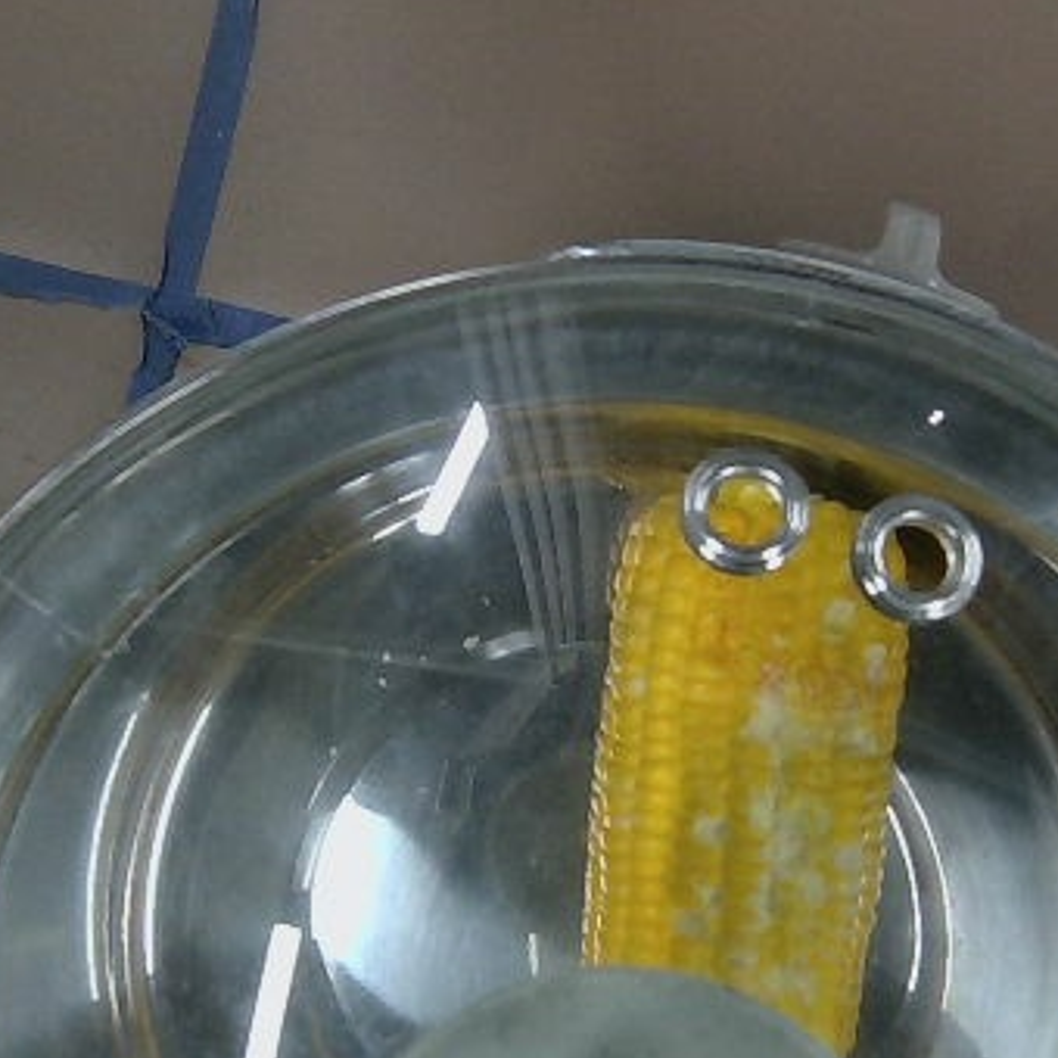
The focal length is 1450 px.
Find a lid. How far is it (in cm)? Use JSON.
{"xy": [210, 798], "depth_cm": 28.4}
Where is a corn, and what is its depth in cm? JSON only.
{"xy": [754, 689], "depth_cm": 23.4}
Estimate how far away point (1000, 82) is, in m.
0.316
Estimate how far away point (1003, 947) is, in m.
0.284
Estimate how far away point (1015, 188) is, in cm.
31.8
